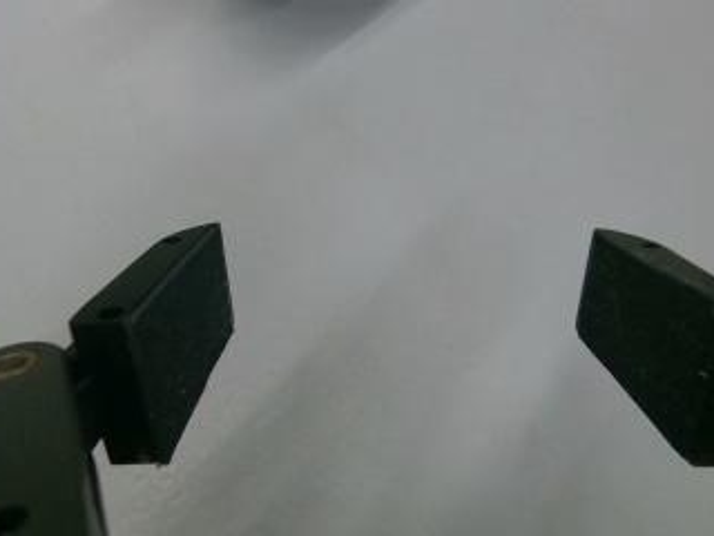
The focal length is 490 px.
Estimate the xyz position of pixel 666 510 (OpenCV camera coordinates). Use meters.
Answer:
(0.090, 0.070, 0.137)

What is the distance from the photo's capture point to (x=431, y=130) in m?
0.189

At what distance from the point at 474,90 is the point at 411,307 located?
0.097 metres

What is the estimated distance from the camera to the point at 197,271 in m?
0.093

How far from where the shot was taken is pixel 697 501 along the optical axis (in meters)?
0.137

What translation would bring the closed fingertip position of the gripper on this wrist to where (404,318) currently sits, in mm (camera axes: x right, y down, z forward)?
(2, 15, 49)

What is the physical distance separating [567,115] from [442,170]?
0.058 meters

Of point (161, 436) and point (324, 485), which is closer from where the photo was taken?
point (161, 436)

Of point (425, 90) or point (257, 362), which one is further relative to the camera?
point (425, 90)

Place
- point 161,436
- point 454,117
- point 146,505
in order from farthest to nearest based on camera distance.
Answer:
1. point 454,117
2. point 146,505
3. point 161,436

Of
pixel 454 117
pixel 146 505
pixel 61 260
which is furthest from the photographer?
pixel 454 117

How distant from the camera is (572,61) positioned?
0.659ft

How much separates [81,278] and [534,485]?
15.9 cm

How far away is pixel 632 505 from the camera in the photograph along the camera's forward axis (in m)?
0.137

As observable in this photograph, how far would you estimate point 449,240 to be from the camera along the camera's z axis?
171 millimetres

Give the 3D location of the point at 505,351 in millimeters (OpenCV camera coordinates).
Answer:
(48, 27, 155)

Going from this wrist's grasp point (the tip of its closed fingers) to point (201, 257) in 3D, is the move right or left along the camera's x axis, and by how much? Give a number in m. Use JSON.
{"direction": "left", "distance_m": 0.044}

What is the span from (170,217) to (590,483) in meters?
0.161

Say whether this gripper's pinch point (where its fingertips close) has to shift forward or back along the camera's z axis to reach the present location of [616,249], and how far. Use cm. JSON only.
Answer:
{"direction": "back", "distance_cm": 2.0}

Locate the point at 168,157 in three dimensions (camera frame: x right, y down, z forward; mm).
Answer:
(-71, -42, 185)

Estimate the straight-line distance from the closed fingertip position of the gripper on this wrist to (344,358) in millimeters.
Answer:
54

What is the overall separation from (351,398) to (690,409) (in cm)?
9.4

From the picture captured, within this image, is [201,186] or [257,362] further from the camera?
[201,186]

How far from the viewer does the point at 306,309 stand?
6.35 inches

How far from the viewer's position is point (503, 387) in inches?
5.93

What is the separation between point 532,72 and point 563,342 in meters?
0.114

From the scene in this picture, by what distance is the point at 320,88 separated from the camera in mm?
197
